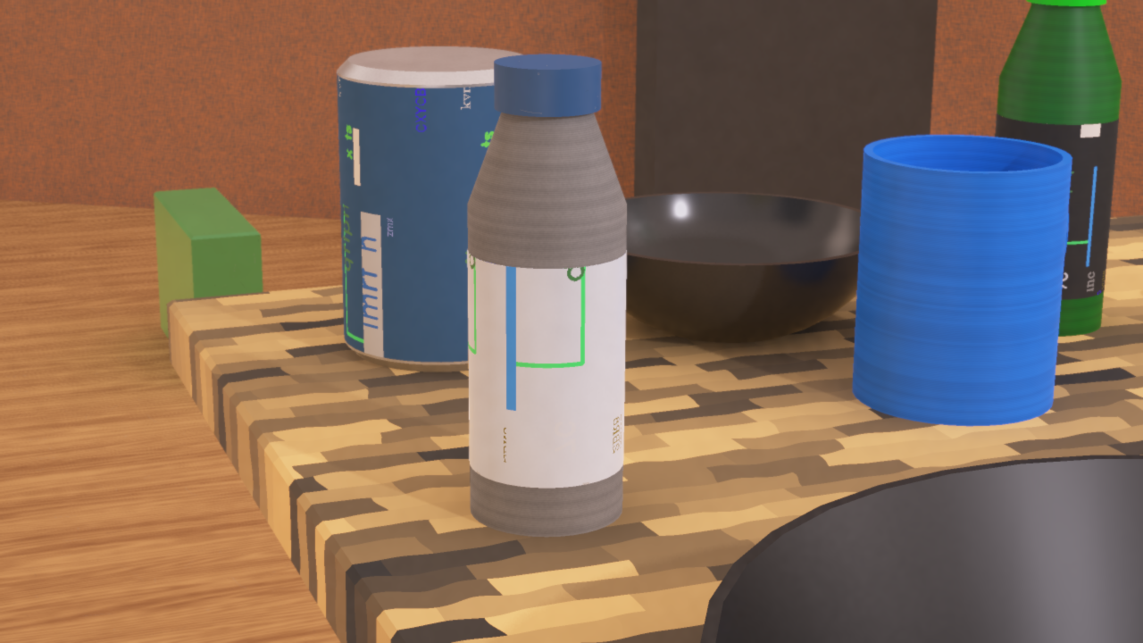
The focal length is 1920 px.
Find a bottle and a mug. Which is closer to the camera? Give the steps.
Bottle: at (546, 306), depth ≈ 53.2 cm
Mug: at (960, 278), depth ≈ 63.3 cm
Depths: 53.2 < 63.3
Answer: bottle
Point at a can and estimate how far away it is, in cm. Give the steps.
Location: (411, 198)
Opposite edges: (377, 364), (432, 47)
Apparent size = √((432 - 377)² + (364 - 47)²) = 322 px
Real size ≈ 12.0 cm
Depth = focal length × real size / apparent size = 1920 × 12.0 / 322 = 71.6 cm
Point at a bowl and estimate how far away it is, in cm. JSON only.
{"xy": [738, 288], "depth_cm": 70.0}
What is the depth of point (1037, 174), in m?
0.628
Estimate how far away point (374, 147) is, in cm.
68.1
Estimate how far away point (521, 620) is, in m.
0.496
